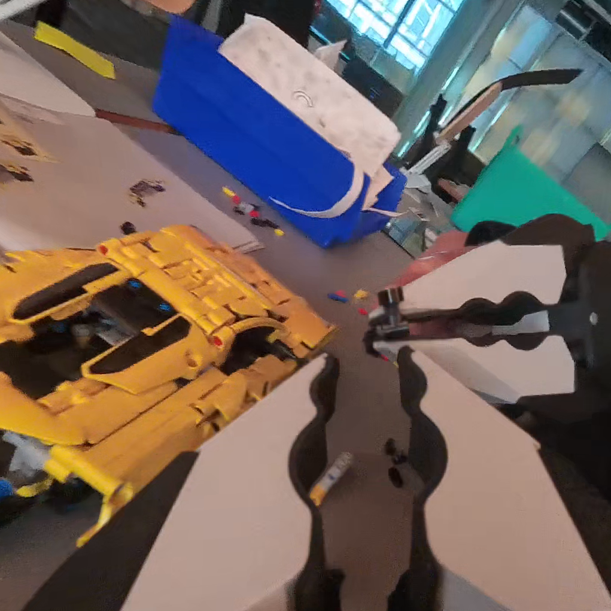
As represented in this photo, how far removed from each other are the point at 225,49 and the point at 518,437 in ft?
2.27

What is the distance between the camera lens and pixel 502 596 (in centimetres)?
5.7

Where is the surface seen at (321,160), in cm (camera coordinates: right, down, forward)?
(2.4, -15.5, 58.5)

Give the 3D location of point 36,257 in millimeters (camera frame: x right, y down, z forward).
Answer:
(-115, -17, 241)

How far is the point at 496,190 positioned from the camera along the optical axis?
4.693 feet

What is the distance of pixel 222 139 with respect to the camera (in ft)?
2.09

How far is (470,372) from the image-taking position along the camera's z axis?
16.2 centimetres

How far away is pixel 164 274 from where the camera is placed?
0.791 feet

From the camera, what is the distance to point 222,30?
4.524 feet

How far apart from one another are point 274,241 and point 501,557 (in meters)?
0.50

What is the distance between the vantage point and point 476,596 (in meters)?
0.06

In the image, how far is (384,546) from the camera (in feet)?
0.84

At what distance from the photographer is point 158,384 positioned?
200 mm

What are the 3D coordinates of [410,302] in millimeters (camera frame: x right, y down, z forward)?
(35, 0, 157)
